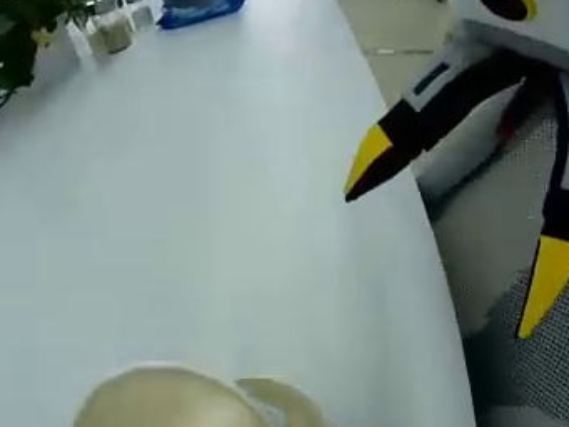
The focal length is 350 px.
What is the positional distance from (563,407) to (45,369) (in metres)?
0.45

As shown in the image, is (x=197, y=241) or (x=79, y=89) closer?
(x=197, y=241)

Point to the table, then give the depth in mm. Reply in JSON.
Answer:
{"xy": [137, 205], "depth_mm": 359}

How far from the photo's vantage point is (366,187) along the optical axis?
0.21 m

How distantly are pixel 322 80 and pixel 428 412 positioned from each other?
405 millimetres

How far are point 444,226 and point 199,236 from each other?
241 millimetres

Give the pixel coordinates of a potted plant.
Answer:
(4, 22)

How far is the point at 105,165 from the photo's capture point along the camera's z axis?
40.4 centimetres

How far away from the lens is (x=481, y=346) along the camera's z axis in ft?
0.85

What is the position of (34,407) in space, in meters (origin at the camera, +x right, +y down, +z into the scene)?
(-0.251, 0.176, 0.241)

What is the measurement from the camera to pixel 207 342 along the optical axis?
271mm

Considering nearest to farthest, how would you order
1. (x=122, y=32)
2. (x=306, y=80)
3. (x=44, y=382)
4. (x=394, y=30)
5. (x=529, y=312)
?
(x=529, y=312) → (x=44, y=382) → (x=306, y=80) → (x=122, y=32) → (x=394, y=30)

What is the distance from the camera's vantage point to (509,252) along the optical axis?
0.25 metres

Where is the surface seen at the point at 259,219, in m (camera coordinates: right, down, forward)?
(-0.024, 0.005, 0.333)

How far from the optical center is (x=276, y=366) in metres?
0.26

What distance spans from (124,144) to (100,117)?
0.324 ft

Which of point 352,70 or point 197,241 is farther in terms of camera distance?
point 352,70

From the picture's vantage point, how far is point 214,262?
0.31 metres

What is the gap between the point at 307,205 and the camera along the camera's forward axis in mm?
337
